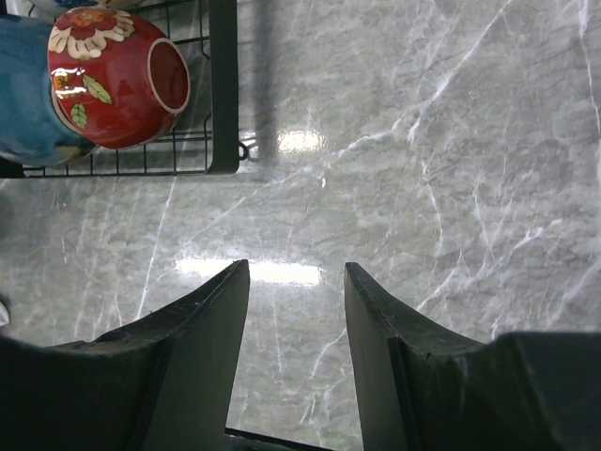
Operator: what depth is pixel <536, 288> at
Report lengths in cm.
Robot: Roughly 30.7 cm.
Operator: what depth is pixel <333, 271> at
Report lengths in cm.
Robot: Roughly 35.8 cm.
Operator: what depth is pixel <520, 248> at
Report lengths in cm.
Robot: Roughly 30.7 cm.
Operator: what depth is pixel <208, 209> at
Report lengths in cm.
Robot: Roughly 39.0 cm.
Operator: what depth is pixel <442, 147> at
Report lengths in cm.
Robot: Roughly 31.5 cm.
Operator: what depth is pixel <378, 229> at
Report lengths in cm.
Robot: Roughly 34.0 cm.
